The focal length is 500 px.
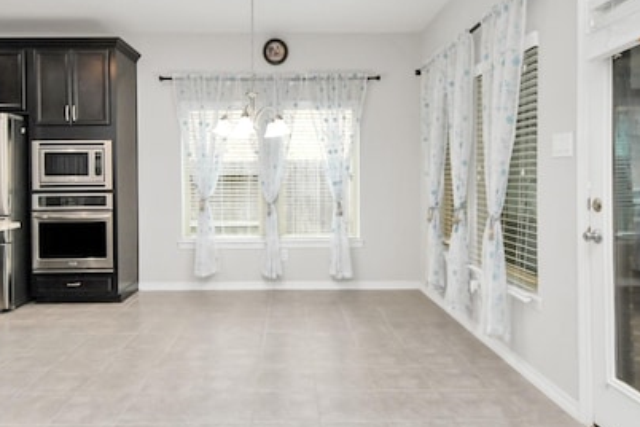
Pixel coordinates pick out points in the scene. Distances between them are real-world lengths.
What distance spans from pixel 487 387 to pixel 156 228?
3590mm

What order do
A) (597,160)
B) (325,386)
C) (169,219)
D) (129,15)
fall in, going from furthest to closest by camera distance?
1. (169,219)
2. (129,15)
3. (325,386)
4. (597,160)

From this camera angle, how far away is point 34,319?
4285 millimetres

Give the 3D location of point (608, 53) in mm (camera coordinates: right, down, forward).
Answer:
(1296, -733, 2361)

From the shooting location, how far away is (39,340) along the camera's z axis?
3.77m

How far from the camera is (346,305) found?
500 centimetres

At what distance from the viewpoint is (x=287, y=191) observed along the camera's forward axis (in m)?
5.46

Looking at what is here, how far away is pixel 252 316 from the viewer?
4.53 m

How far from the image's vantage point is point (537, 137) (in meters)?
3.13

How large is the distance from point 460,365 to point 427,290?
6.21 ft

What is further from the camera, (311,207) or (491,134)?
(311,207)

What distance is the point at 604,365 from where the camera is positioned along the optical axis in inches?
102

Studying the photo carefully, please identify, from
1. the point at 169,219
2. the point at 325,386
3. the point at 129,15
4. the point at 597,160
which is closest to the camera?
the point at 597,160

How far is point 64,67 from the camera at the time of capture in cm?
454

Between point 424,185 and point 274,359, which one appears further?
point 424,185

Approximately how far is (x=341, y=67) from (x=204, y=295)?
284 centimetres

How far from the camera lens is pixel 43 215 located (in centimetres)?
463

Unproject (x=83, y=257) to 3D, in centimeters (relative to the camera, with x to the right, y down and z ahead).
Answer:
(-232, 43, 473)

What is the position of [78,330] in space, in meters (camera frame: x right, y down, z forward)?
(-1.98, 0.96, 4.01)

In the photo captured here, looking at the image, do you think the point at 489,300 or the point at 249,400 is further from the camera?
the point at 489,300

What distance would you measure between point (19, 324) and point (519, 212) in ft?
13.3

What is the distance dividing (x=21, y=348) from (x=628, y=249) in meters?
3.86

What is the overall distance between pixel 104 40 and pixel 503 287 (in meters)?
4.04
